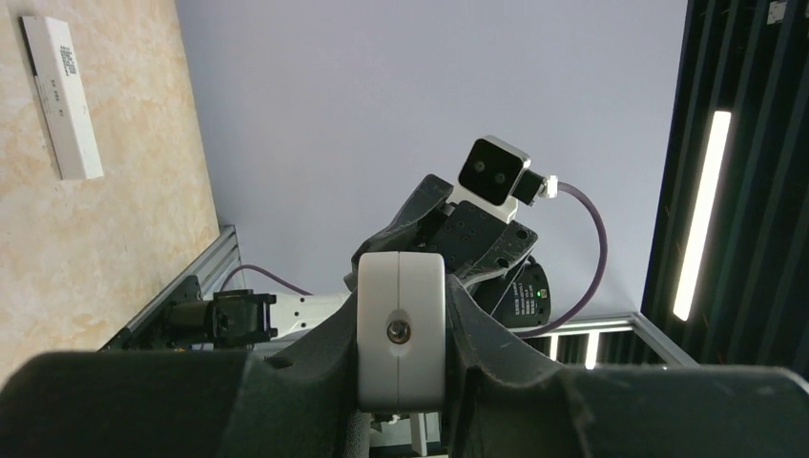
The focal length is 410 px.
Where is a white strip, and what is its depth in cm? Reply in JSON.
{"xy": [706, 193], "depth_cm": 221.2}
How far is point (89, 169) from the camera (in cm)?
42.0
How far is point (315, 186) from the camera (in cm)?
85.5
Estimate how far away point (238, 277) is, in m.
0.884
